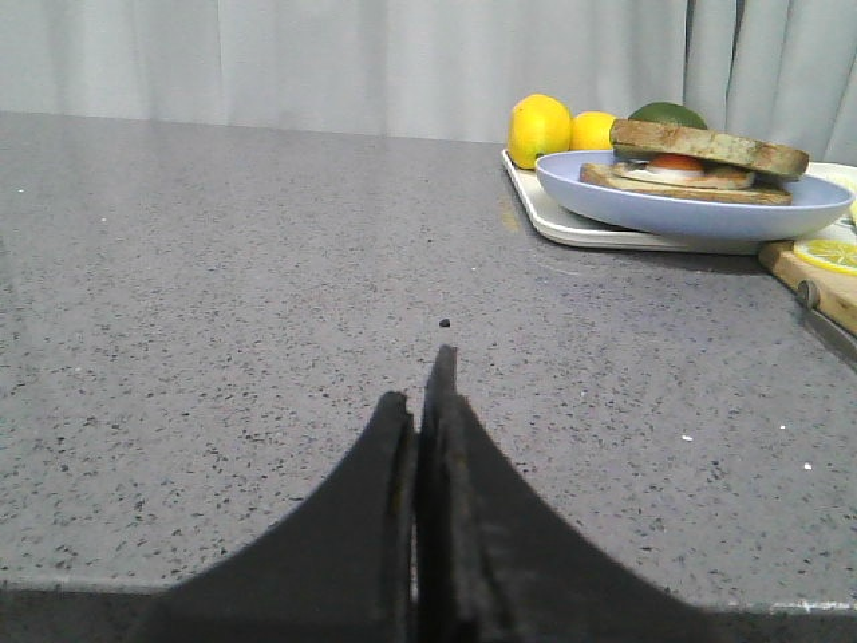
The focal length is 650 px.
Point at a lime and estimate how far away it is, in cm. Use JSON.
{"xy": [671, 113], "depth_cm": 62.9}
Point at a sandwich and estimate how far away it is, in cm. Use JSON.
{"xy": [667, 160], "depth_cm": 49.8}
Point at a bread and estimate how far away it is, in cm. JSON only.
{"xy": [638, 139], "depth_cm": 48.7}
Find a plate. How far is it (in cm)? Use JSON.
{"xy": [659, 217], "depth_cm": 41.8}
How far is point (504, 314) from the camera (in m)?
0.35
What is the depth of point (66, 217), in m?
0.45
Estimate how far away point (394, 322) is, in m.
0.34
